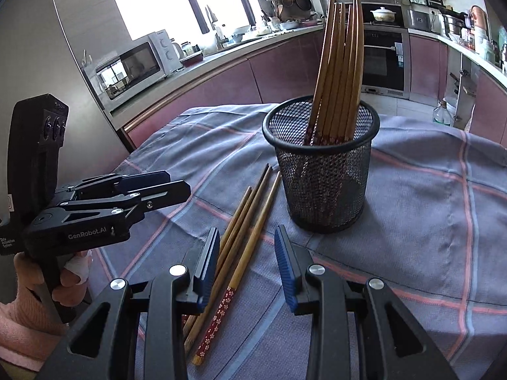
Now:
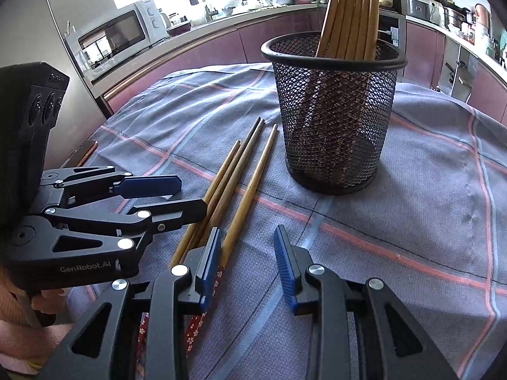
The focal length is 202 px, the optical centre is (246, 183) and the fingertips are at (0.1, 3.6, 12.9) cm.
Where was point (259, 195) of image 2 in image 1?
[265, 234]
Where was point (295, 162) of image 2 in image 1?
[293, 207]
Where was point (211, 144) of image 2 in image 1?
[227, 189]
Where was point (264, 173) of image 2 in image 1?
[269, 216]
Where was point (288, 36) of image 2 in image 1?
[286, 104]
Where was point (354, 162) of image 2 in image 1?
[339, 208]
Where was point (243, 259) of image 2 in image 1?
[251, 283]
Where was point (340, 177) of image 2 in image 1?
[328, 221]
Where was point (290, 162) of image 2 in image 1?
[290, 207]
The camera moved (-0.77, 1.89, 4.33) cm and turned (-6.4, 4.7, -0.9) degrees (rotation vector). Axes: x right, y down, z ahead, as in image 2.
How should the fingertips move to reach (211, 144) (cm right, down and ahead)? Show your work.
Same point in image 1: (227, 189)
Lens distortion: small
Without the rotation = (227, 189) rotated by (6.4, -4.7, 0.9) degrees = (210, 166)
Parallax in y = 166 - 144 = 22 px
Pixels from centre = 166 - 183 = -17 px
Depth = (focal length * move down - pixels from centre * move ahead) / parallax = (202 * 1.89 - (-17) * 4.33) / 22 = (381.78 - (-73.61)) / 22 = 455.39 / 22 = 20.7 cm
Right of the camera ~ -3.7 cm
Down from the camera ~ -4.1 cm
From the fingertips = (right, down, depth) - fingertips = (-3.7, -4.1, 20.7) - (0.1, 3.6, 12.9) = (-3.8, -7.7, 7.8) cm
Would the fingertips close on that exact spot? no
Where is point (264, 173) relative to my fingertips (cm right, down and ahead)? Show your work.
Same point in image 1: (269, 216)
Lens distortion: small
Without the rotation = (269, 216) rotated by (6.4, -4.7, 0.9) degrees = (252, 193)
Parallax in y = 193 - 173 = 20 px
Pixels from centre = 193 - 183 = 10 px
Depth = (focal length * move down - pixels from centre * move ahead) / parallax = (202 * 1.89 - 10 * 4.33) / 20 = (381.78 - 43.3) / 20 = 338.48 / 20 = 16.9 cm
Right of the camera = (x - centre x) * depth / focal length = (264 - 246) * 16.9 / 202 = 1.5 cm
Down from the camera = (y - centre y) * depth / focal length = (173 - 183) * 16.9 / 202 = -0.8 cm
From the fingertips = (right, down, depth) - fingertips = (1.5, -0.8, 16.9) - (0.1, 3.6, 12.9) = (1.4, -4.4, 4.0) cm
Would the fingertips close on that exact spot? no
